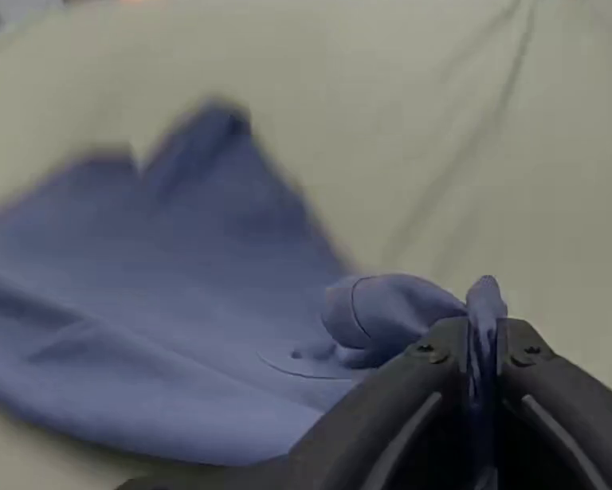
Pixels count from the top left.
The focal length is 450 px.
the point at (349, 256) camera distance	38 cm
more remote of the point at (548, 287) and the point at (111, 160)	The point at (111, 160)
lens-to-point at (454, 92) distance	51 cm
distance from camera to the point at (589, 119)	42 cm
